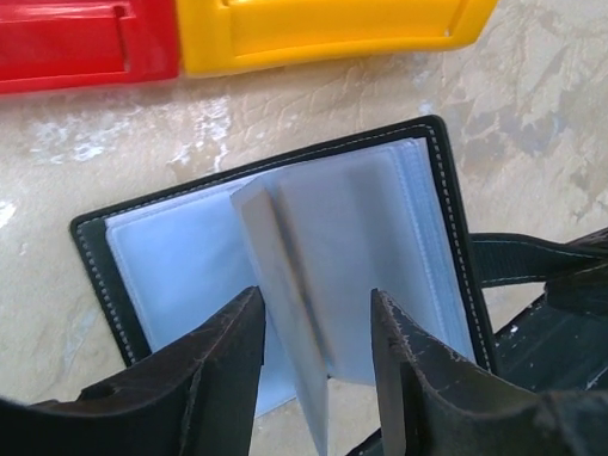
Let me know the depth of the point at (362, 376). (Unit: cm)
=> approx. 19.4 centimeters
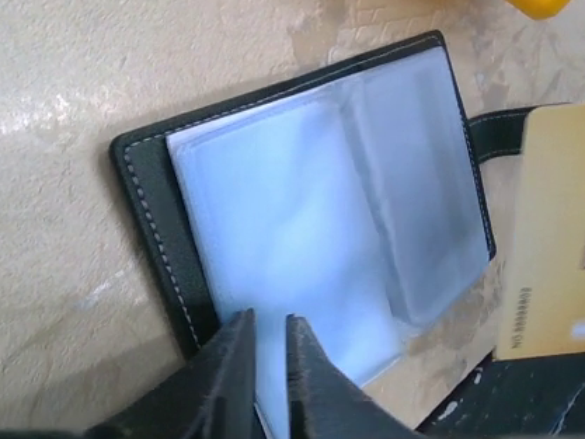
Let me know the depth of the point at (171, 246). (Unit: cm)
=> approx. 13.8 centimeters
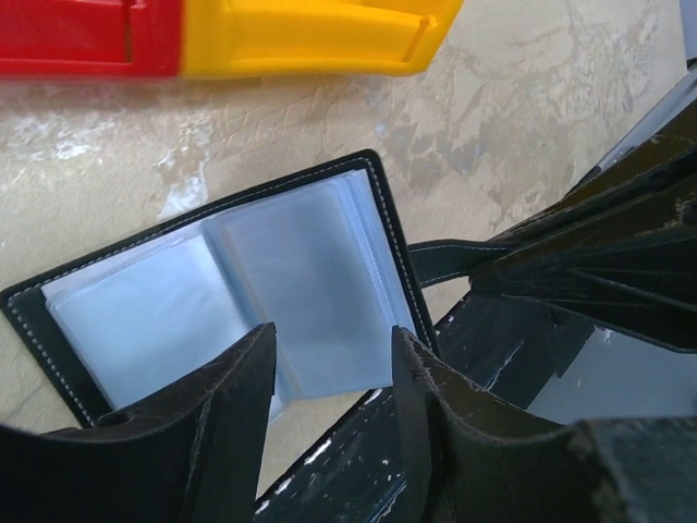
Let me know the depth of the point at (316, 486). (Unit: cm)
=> approx. 22.3 centimeters
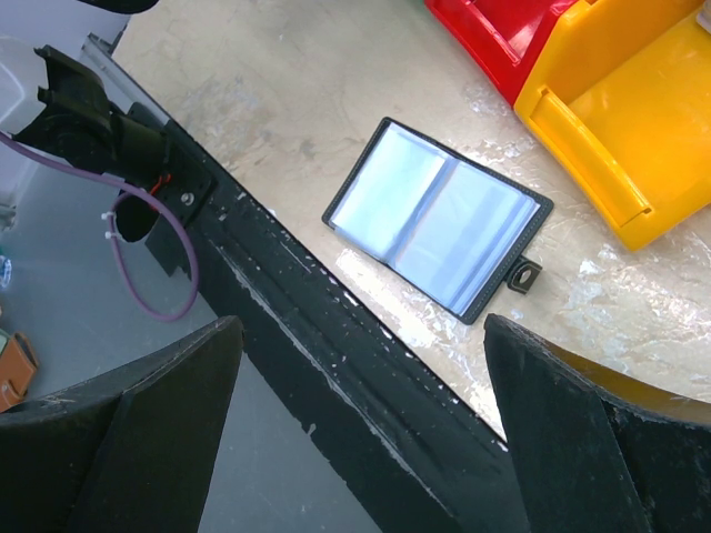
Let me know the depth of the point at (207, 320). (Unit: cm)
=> approx. 43.4 centimeters
